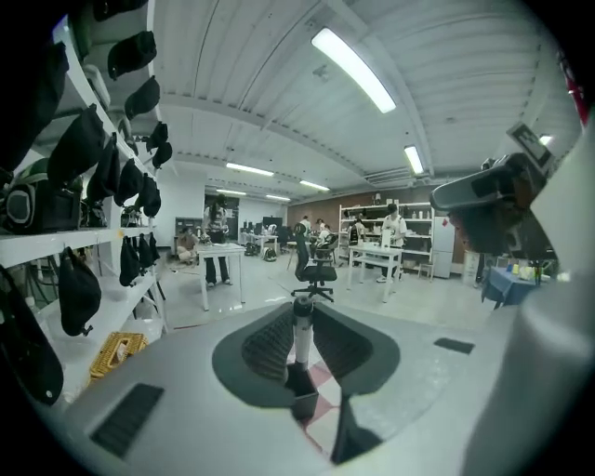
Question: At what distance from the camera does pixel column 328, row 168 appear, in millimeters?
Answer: About 3822 millimeters

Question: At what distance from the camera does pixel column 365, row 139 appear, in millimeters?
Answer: About 2302 millimeters

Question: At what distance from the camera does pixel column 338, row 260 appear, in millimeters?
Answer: About 4508 millimeters

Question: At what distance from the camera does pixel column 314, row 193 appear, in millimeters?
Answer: About 5328 millimeters

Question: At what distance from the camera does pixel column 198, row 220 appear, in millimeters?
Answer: About 3894 millimeters

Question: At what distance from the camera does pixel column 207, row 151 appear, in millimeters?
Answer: About 2750 millimeters

